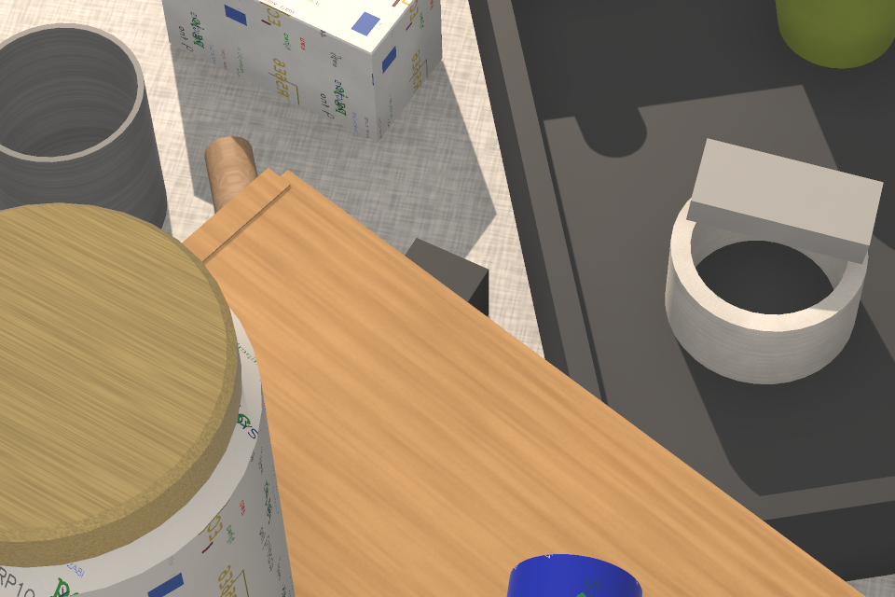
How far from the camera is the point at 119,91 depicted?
122.2 centimetres

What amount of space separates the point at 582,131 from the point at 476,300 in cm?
13.7

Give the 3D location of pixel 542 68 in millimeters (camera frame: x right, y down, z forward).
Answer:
(51, -123, 1293)

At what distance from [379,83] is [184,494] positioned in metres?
0.761

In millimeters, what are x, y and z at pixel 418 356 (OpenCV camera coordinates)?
(-8, 16, 654)

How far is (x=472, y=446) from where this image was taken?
638mm

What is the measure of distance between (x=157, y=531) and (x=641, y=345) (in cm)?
71.9

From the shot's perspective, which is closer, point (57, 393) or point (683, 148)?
point (57, 393)

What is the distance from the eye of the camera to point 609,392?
3.877ft

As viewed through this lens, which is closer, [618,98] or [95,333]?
[95,333]

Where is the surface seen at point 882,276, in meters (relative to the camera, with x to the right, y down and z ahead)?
(0.219, -0.011, 1.216)

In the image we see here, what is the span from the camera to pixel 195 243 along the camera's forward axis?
675mm

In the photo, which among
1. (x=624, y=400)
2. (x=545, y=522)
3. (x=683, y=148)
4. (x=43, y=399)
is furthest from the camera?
(x=683, y=148)

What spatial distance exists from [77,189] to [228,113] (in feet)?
0.460

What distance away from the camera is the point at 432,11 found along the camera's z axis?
1257 mm

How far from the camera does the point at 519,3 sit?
4.324 feet

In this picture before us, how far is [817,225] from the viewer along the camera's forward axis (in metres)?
1.150

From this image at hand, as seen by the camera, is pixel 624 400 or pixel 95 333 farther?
pixel 624 400

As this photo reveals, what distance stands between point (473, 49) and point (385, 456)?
2.267 feet

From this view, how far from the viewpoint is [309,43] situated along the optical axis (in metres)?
1.233

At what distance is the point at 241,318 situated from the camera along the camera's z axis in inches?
26.04

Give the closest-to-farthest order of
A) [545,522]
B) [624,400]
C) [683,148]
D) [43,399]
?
1. [43,399]
2. [545,522]
3. [624,400]
4. [683,148]

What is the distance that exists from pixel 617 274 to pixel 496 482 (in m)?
0.595
